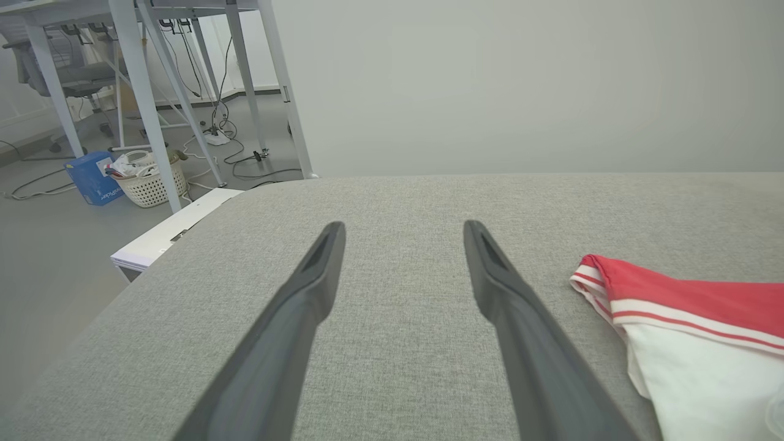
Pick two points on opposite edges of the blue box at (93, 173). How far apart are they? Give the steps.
Actual size ~ 22.5 cm
Opposite edges: (85, 155), (106, 203)
Size in pixels = sqrt((106 - 85)**2 + (203 - 155)**2) = 52 px
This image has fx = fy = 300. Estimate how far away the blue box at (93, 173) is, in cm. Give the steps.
Depth = focal length * actual size / size in pixels = 300 * 22.5 / 52 = 129.8 cm
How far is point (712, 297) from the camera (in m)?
0.203
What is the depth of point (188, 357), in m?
0.226
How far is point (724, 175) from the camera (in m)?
0.392
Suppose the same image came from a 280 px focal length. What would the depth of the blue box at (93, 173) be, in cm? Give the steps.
Depth = focal length * actual size / size in pixels = 280 * 22.5 / 52 = 121.2 cm
